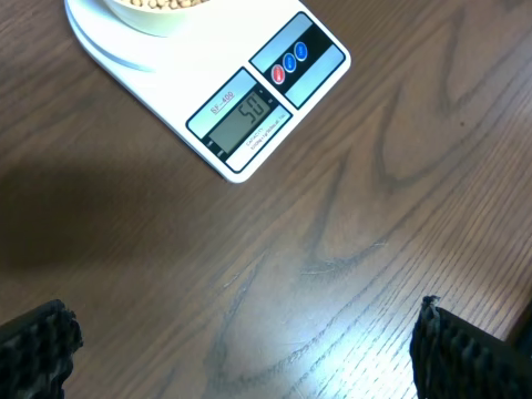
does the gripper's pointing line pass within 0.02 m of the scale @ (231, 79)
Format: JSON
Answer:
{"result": false}
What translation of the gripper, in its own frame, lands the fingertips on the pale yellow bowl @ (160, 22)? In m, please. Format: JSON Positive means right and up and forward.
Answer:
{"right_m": -0.057, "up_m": 0.073, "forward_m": 0.191}
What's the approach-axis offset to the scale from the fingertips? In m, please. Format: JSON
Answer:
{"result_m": 0.221}
